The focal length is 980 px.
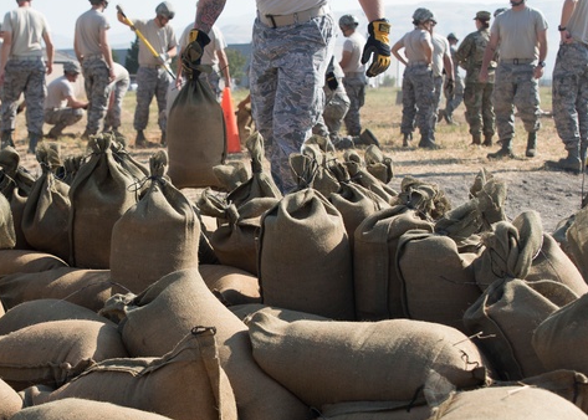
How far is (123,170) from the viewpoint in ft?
14.5

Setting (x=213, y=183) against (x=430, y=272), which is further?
(x=213, y=183)

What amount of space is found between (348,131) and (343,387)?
1261cm

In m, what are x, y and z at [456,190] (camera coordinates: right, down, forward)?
(1.50, -0.18, 9.32)

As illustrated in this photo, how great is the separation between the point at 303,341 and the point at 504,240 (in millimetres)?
734

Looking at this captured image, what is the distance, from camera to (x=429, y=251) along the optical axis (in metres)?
3.40

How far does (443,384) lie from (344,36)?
13083mm

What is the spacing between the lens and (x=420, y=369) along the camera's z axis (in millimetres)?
2747

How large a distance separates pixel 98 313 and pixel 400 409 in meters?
1.36

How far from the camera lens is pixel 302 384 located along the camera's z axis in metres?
2.93

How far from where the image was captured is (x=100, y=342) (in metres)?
3.21

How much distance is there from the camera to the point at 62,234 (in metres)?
4.37

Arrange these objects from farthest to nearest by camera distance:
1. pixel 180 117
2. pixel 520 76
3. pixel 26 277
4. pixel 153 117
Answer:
pixel 153 117 > pixel 520 76 > pixel 180 117 > pixel 26 277

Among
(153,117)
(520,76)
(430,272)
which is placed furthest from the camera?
(153,117)

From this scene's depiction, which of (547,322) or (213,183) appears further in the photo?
(213,183)

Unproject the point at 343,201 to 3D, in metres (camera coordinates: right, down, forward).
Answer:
(0.20, -0.03, 4.07)

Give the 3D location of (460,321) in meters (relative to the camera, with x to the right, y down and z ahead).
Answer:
(0.54, 0.36, 3.24)

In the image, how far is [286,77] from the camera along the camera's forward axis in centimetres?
571

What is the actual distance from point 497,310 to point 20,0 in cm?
1017

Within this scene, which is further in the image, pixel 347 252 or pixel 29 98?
pixel 29 98

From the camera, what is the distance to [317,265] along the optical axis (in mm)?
3639

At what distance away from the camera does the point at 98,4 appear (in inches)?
506

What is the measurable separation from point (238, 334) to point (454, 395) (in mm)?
865
